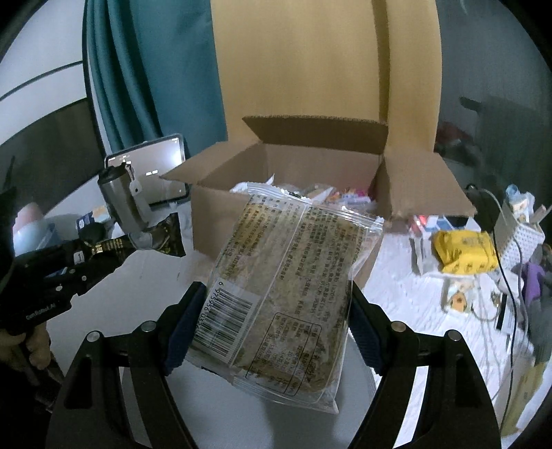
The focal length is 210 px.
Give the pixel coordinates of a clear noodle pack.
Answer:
(286, 287)

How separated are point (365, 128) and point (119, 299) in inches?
19.70

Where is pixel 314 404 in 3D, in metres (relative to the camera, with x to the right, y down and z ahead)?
(0.020, 0.088, 0.076)

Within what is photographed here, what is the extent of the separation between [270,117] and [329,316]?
34.0cm

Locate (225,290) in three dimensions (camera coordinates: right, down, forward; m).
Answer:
(-0.024, 0.033, 0.104)

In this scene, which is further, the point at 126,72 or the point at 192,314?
the point at 126,72

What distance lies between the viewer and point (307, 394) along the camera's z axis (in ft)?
0.254

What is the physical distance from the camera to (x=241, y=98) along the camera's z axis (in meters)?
0.391

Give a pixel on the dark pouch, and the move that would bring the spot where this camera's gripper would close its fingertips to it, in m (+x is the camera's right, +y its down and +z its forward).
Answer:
[152,238], offset (-0.126, -0.023, 0.065)

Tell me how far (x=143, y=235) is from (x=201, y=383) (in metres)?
0.181

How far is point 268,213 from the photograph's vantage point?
13.2 cm

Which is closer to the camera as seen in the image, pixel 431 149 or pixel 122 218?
pixel 431 149

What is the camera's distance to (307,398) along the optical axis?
7.7 centimetres

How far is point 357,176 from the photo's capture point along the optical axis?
1.357 ft

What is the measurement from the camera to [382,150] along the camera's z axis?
35.0cm

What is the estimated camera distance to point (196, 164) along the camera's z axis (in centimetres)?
37.5

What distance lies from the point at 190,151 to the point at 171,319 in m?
0.540

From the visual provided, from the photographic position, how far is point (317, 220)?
0.123 meters
